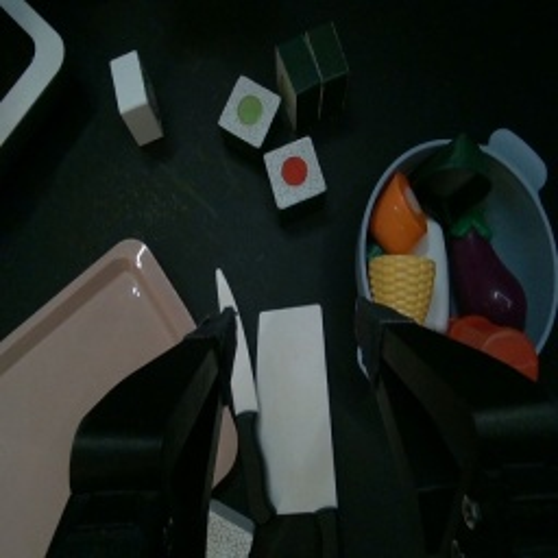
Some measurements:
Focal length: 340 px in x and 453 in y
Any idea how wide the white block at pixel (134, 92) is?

The white block at pixel (134, 92): about 2.5 cm.

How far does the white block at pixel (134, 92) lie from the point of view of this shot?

25.5 cm.

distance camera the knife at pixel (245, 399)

Close to 24.6 cm.

